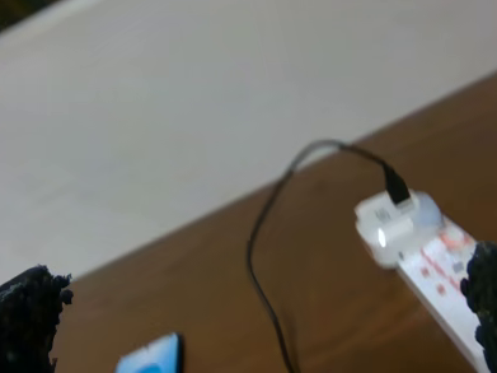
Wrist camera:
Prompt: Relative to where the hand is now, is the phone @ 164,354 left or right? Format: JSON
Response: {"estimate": "left"}

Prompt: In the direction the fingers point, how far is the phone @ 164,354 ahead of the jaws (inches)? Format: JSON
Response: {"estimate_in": 8.1}

